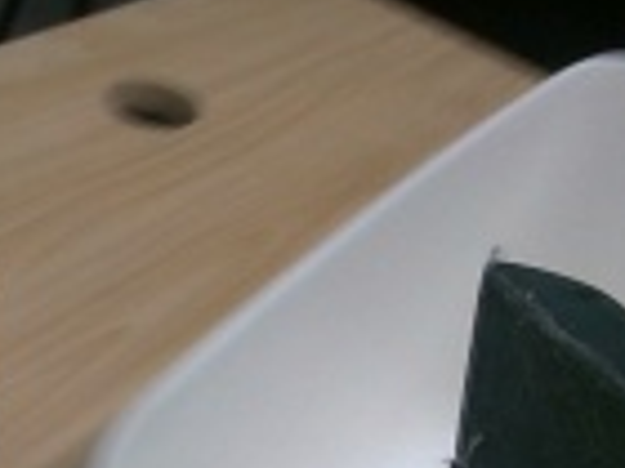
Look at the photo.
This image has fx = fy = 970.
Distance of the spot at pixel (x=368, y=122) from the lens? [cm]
54.8 cm
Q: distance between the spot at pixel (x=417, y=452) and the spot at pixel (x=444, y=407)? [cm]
2.1 cm
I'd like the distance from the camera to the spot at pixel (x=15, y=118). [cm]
46.0 cm
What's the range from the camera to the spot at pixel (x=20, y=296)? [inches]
14.3 in
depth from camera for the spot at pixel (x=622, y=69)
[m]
0.340 m
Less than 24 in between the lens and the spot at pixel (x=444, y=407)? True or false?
true
